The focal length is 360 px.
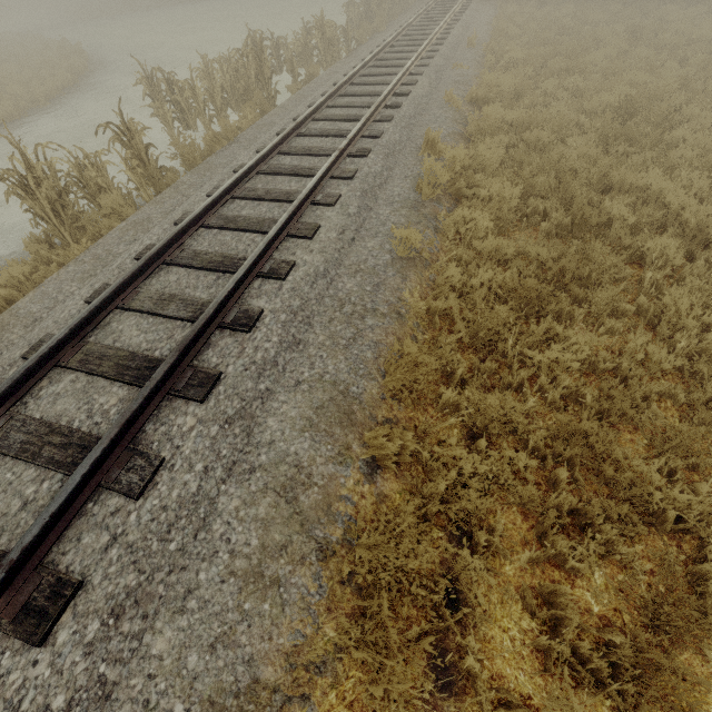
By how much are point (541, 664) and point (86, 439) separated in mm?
4270

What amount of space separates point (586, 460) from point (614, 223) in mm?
4456

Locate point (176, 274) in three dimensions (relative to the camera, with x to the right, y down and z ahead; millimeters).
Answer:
(-2559, -1165, 5070)

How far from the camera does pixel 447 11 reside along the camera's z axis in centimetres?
1747

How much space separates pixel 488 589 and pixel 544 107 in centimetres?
1097

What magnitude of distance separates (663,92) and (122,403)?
513 inches

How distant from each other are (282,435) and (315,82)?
42.0ft

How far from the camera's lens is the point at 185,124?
35.8 ft

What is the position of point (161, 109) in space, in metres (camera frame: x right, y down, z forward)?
(-5.38, -6.83, 9.87)

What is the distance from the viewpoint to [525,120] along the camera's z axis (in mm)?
8109

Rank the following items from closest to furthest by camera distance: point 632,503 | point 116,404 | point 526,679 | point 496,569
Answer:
point 526,679 → point 496,569 → point 632,503 → point 116,404

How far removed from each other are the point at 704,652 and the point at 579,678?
3.35 feet

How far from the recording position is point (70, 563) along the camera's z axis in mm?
2725

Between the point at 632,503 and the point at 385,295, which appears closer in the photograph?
the point at 632,503

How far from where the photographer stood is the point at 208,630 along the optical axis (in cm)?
251

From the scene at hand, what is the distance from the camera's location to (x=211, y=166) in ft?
25.9

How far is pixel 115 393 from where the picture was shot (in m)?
3.76

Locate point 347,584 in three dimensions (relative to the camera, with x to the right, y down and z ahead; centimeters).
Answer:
(-7, 184, 287)

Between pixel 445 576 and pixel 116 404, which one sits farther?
pixel 116 404

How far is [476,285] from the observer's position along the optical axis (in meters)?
4.84

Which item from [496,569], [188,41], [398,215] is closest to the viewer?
[496,569]

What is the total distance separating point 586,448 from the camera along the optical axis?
10.9 feet
